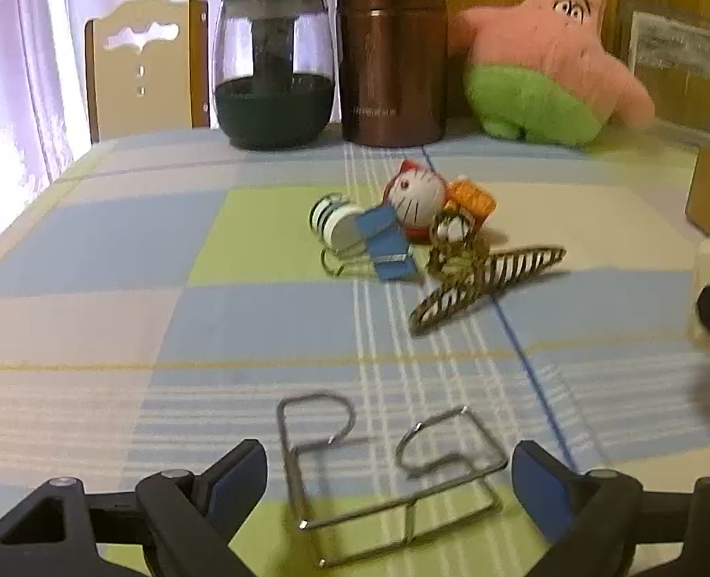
Is point [299, 313] more distant from the camera than 17cm? (yes/no) yes
Straight-line distance, point [230, 227] to point [299, 313], in cm? About 12cm, straight-line.
How far away from the viewer does point [234, 575] sit, in cm? Close to 6cm.
Which is the more faraway one, point [180, 270] or point [165, 99]? Probably point [165, 99].
Give an estimate of the distance between point [540, 212] and point [180, 270]. Measure in cm. Close to 26cm.
